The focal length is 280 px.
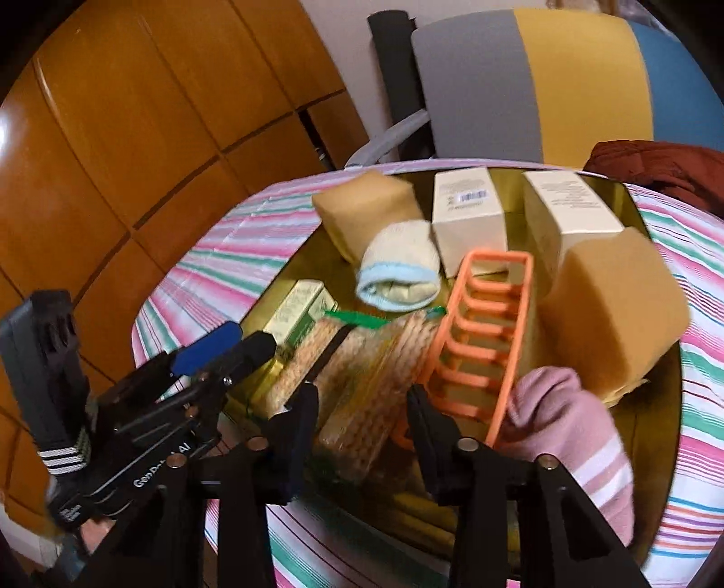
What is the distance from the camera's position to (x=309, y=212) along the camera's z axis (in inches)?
16.80

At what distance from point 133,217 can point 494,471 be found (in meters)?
0.911

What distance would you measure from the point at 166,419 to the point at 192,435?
0.97 inches

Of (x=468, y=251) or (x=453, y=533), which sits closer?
(x=453, y=533)

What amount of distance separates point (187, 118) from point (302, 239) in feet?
2.398

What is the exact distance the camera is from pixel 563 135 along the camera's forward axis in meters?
0.501

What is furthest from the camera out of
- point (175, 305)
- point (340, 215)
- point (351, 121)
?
point (351, 121)

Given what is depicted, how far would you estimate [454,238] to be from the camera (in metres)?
0.179

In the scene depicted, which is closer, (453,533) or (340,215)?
(453,533)

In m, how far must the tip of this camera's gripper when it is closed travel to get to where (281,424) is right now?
0.048

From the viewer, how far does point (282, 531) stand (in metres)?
0.132

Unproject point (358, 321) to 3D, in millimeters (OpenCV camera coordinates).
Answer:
(-2, 3, 202)

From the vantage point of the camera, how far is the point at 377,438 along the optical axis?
126 millimetres

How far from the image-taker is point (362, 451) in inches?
4.83

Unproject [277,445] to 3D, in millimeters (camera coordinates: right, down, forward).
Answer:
(-27, 41, 80)

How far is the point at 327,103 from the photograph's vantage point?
0.982m

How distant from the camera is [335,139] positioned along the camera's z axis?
1.077m

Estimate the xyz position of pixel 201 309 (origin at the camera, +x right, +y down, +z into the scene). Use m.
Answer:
(-0.238, -0.012, 0.368)

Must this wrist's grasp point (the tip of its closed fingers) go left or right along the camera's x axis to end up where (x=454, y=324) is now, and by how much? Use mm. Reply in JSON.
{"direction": "right", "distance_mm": 54}

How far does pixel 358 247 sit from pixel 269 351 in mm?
118

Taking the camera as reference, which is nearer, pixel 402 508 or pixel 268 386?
pixel 402 508

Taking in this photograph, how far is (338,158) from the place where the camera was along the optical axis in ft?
3.688

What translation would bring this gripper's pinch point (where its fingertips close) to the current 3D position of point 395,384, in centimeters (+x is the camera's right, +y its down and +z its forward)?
(1.6, -0.2, 0.9)

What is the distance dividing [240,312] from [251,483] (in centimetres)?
28.5

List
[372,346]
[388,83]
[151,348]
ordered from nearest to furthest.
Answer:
1. [372,346]
2. [151,348]
3. [388,83]

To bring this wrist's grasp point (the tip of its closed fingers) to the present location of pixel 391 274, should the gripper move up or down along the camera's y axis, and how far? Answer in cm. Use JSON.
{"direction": "up", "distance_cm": 6.5}

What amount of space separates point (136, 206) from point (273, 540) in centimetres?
86.2
